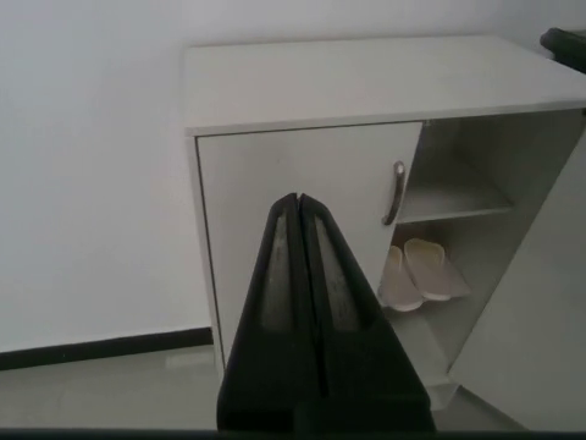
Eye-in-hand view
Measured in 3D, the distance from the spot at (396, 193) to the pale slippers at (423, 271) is 35.9cm.
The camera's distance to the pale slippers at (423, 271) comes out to 84.2cm.
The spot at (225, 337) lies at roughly 65.6cm from the camera.
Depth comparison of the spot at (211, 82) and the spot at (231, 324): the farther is the spot at (231, 324).
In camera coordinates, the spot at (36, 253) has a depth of 80.4cm.
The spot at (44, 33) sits 57.9cm from the camera.
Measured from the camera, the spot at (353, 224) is 56.9cm away.
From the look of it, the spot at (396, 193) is 54.0cm from the camera.
